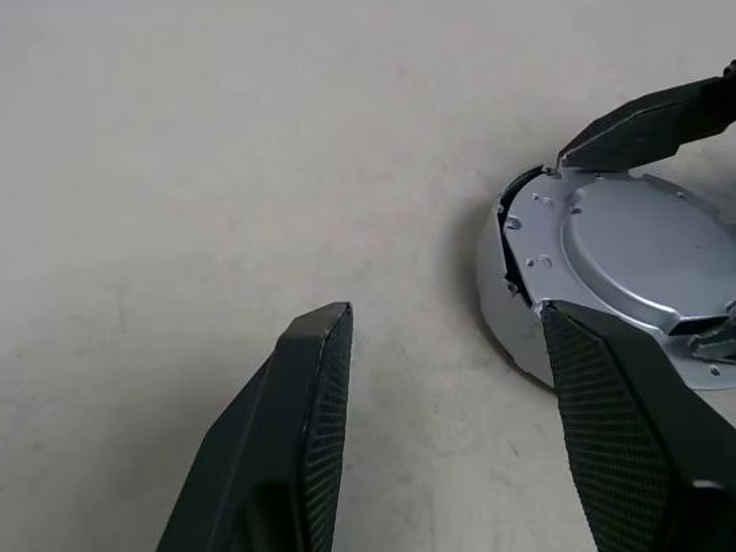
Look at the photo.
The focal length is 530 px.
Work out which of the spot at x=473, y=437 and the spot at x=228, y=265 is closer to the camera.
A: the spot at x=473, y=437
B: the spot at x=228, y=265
A

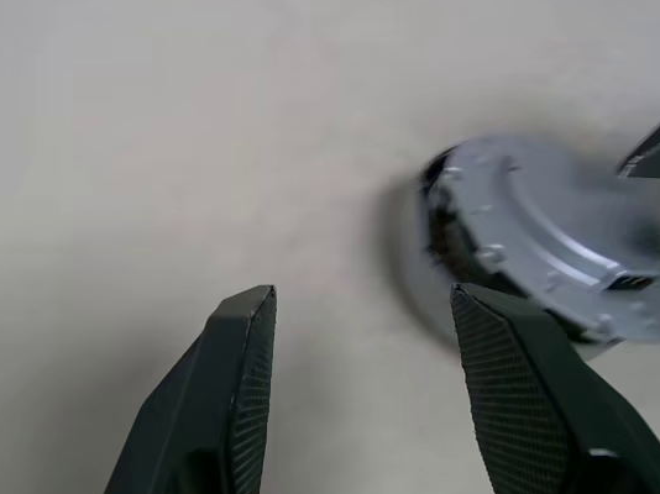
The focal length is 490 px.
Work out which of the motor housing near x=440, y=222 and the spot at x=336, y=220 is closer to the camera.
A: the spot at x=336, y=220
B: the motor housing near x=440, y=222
B

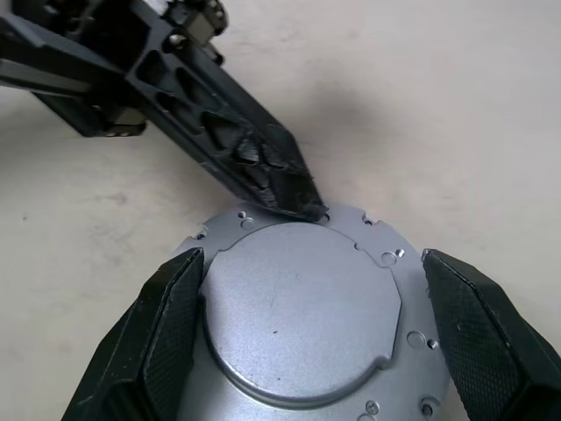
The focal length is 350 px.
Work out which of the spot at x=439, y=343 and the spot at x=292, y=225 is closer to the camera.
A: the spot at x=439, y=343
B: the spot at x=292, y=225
A

